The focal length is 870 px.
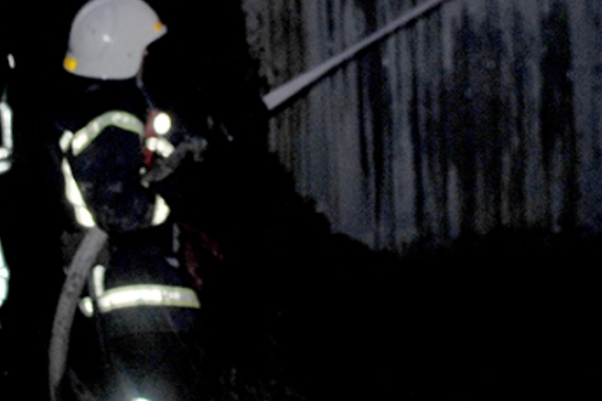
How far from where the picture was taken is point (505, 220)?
6715 millimetres

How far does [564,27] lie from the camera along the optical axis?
669 cm

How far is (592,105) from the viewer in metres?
6.83

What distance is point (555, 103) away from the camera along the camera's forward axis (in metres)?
6.75

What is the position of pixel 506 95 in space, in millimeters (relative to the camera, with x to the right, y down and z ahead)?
(1540, -803, 6618)

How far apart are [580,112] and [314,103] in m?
2.14

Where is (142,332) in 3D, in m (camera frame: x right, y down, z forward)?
(-0.60, 0.49, 3.32)

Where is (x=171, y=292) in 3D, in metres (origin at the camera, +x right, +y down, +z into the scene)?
(-0.49, 0.34, 3.35)

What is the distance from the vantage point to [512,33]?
6.58 metres

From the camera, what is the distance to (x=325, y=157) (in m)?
6.20

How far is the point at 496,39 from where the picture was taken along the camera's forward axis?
258 inches

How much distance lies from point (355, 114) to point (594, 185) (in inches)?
79.7

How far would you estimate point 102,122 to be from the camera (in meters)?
3.20

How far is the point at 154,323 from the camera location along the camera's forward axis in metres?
3.32
